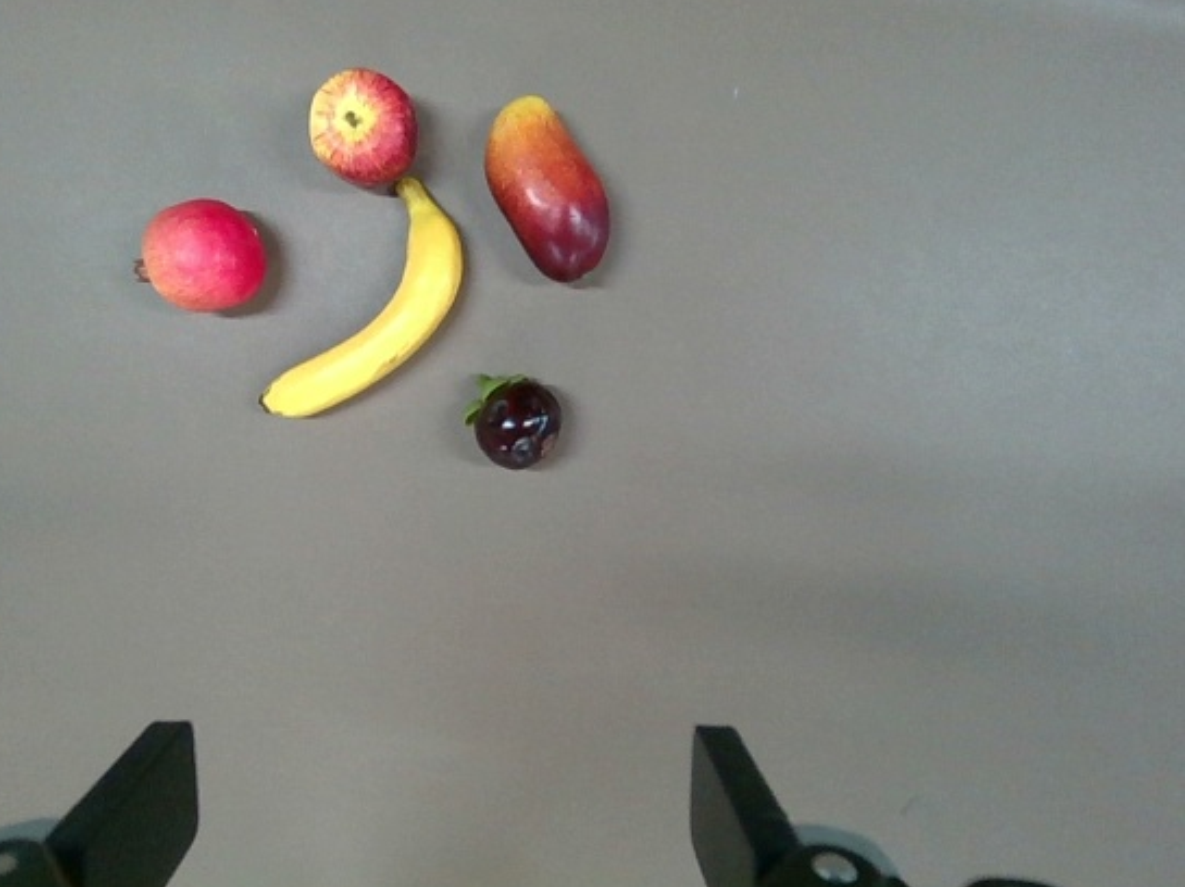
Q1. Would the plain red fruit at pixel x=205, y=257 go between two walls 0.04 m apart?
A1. No

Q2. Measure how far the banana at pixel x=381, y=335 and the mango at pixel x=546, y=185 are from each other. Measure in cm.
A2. 14.6 cm

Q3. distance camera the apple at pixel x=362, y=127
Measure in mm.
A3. 529 mm

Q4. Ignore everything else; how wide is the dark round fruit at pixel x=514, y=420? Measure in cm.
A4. 6.1 cm

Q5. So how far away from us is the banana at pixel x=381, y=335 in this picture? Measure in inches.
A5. 22.4 in

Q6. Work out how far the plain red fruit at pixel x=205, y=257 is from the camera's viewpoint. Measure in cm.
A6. 54.8 cm

